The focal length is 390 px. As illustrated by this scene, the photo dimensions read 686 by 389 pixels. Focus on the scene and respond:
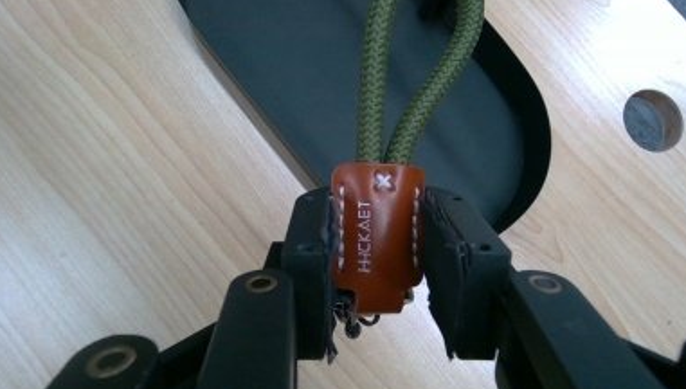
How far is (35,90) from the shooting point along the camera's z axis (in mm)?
252

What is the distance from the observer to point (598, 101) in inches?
11.39

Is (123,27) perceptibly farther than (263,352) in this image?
Yes

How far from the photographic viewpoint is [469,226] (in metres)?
0.082

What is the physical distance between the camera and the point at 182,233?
0.814 feet

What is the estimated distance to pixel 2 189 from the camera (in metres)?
0.242

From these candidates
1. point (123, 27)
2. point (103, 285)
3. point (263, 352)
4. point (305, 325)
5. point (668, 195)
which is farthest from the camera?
point (668, 195)

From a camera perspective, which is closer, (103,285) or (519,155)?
(103,285)

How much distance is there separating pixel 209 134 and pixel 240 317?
0.218 metres

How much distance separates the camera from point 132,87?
25.8 cm

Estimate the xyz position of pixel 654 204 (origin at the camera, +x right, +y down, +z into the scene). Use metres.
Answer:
(0.227, 0.007, 0.282)

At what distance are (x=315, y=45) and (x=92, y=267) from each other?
8.06 inches

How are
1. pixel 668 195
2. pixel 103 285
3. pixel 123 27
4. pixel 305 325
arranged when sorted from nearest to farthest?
pixel 305 325 → pixel 103 285 → pixel 123 27 → pixel 668 195

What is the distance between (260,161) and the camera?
25.9 centimetres

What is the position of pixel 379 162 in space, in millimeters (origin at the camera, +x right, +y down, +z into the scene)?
(9, -8, 96)

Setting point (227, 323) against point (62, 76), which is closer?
point (227, 323)

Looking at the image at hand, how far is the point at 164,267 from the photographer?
24.4cm

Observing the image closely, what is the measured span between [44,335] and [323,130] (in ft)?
0.694

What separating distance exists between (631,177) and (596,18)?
0.125m

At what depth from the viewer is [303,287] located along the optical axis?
0.244ft

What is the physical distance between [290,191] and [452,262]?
0.626ft

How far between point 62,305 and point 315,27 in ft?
0.796

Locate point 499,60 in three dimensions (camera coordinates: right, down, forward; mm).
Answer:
(106, -91, 265)
